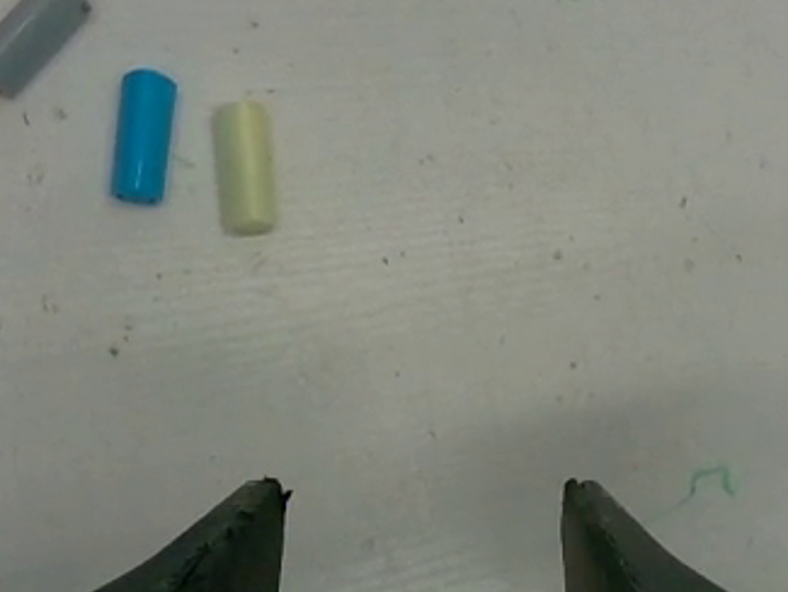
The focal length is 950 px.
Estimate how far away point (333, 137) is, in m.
0.246
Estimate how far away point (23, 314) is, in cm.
21.9
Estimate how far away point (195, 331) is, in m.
0.231
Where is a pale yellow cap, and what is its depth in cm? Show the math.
Position in the image: (243, 144)
Edge pixels: (239, 102), (250, 233)
Span in pixels = √((250 − 239)² + (233 − 102)²) = 131 px
Physical span ≈ 3.2 cm
Distance = focal length × physical span / span in pixels = 950 × 3.2 / 131 = 23.2 cm
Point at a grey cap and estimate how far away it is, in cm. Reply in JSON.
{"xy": [44, 18], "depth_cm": 21.7}
